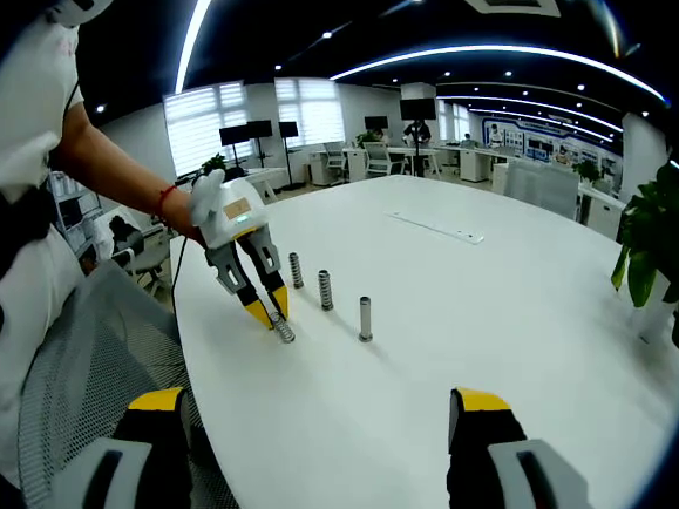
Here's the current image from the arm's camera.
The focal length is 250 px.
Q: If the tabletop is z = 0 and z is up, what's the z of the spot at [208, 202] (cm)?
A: 18.5
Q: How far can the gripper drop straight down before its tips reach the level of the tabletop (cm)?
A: 10.4
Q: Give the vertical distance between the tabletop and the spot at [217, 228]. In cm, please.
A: 15.7
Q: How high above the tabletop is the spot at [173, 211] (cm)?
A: 17.7
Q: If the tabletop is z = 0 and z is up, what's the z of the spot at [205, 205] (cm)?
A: 18.3
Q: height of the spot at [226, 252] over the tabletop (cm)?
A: 11.4
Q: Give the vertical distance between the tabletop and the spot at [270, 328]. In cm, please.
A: 0.0
